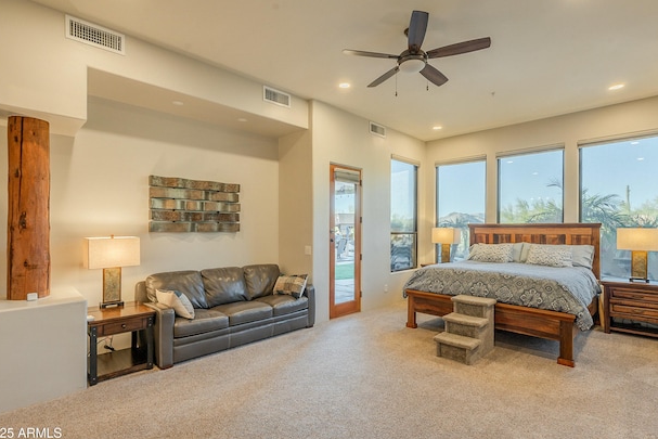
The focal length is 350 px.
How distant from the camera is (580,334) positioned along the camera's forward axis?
451cm

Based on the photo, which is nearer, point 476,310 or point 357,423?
point 357,423

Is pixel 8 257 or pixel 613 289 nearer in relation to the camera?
pixel 8 257

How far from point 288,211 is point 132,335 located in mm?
2623

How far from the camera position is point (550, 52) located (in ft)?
12.0

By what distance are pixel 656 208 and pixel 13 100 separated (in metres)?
7.52

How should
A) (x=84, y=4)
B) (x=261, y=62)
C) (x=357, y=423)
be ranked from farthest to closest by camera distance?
1. (x=261, y=62)
2. (x=84, y=4)
3. (x=357, y=423)

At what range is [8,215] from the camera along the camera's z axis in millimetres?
3006

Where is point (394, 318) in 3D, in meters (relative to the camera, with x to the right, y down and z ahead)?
(1.01, 1.54, 5.37)

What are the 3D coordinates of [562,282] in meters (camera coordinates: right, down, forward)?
(2.51, 0.68, 3.71)

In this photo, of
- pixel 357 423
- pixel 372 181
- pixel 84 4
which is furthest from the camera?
pixel 372 181

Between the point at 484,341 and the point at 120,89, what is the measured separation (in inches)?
187

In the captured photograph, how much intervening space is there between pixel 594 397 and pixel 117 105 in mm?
5554

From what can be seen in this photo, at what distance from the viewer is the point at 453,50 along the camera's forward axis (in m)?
2.97

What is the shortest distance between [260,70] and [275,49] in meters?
0.58

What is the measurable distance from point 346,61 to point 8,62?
9.92 ft

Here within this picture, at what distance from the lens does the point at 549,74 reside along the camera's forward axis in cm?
416

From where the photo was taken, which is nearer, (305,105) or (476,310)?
(476,310)

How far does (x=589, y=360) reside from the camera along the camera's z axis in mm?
3631

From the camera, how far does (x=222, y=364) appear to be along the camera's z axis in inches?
139

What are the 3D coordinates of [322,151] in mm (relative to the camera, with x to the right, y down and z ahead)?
(-98, -1025, 5202)

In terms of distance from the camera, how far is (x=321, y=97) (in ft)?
16.4

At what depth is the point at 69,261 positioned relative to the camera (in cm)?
367
